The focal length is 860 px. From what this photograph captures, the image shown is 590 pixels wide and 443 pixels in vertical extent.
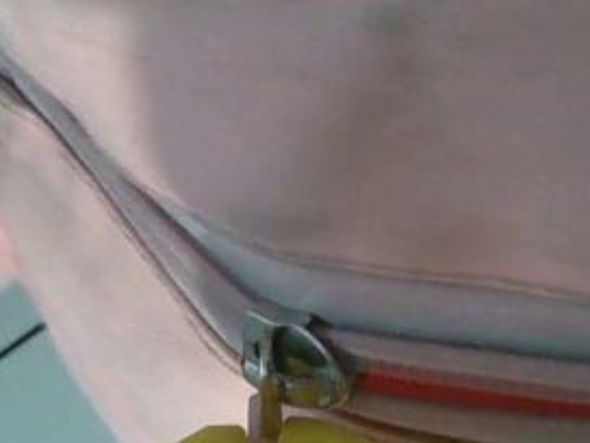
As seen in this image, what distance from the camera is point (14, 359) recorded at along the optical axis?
29.6 centimetres

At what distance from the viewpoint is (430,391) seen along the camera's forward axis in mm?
120

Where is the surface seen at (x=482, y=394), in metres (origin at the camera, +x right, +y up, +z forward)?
(0.025, -0.023, 0.120)

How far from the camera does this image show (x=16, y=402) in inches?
11.27

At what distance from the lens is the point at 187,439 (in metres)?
0.088

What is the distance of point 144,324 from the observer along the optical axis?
0.461 feet

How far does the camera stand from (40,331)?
298 millimetres

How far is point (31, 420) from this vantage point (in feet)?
0.917

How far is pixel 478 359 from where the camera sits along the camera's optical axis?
119 mm

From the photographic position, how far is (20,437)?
0.278 meters
